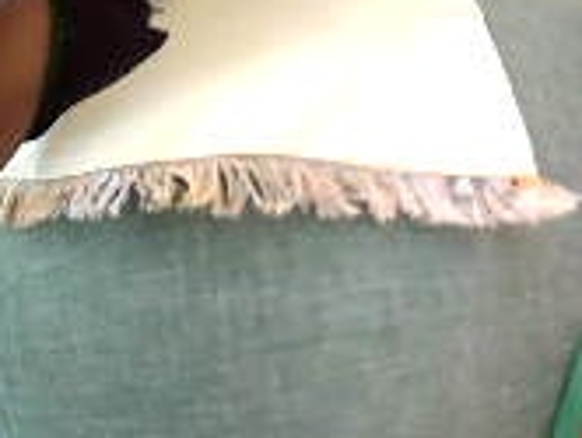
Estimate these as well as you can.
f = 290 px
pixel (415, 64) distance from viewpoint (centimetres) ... 9
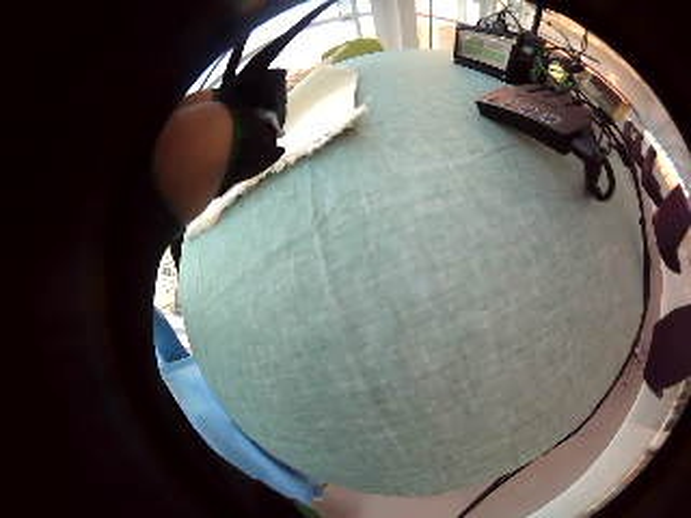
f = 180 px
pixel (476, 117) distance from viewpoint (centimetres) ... 11
